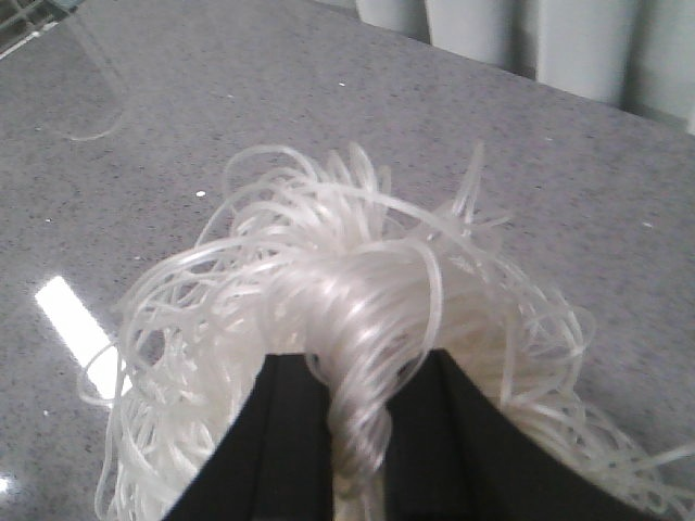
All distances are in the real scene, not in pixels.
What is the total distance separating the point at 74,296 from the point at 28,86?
0.42 meters

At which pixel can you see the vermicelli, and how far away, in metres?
(327, 272), 0.127 metres

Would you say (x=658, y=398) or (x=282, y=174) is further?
(x=282, y=174)

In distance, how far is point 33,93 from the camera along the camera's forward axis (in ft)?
2.43

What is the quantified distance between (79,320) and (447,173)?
35.4 cm

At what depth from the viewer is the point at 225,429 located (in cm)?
13.8

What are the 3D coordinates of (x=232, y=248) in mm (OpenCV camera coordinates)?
(-34, 0, 165)

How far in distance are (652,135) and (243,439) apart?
47.8cm

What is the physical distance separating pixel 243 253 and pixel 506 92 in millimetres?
437

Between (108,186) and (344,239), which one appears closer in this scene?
(344,239)

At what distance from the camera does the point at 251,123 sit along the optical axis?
591 mm

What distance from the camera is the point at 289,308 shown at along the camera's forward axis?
130mm

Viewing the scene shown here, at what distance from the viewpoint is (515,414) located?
137 millimetres

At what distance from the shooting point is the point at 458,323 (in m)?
0.13

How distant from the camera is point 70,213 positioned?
571 mm

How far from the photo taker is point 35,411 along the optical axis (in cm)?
43.3

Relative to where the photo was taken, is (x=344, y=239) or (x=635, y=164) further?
(x=635, y=164)

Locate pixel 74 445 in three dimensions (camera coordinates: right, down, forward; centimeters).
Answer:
(-20.4, 14.9, 40.8)
